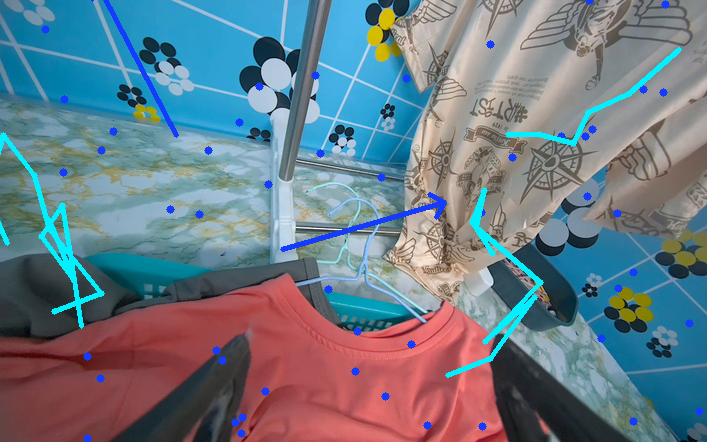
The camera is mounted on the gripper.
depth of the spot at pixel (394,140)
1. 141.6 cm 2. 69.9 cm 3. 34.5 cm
2.

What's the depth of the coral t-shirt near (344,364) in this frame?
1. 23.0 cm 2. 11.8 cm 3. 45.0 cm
1.

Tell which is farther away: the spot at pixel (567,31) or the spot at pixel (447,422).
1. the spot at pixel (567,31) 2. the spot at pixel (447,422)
1.

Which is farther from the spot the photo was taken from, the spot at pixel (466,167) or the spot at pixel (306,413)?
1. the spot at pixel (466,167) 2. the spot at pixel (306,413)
1.

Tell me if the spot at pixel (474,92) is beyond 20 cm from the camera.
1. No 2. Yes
2.

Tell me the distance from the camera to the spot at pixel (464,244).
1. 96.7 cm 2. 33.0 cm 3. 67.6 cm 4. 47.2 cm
4.

